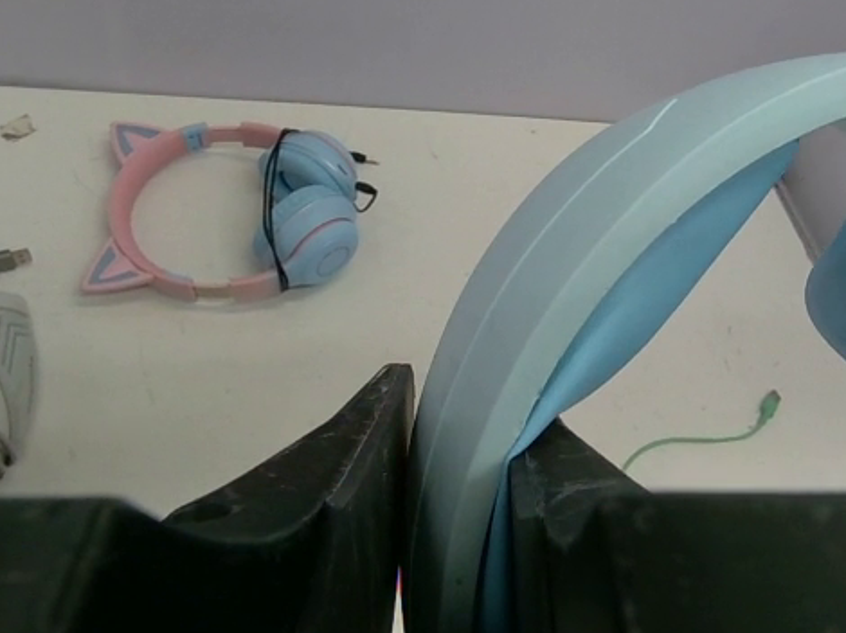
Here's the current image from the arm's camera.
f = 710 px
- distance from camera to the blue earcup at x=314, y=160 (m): 0.597
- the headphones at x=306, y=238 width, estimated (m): 0.202
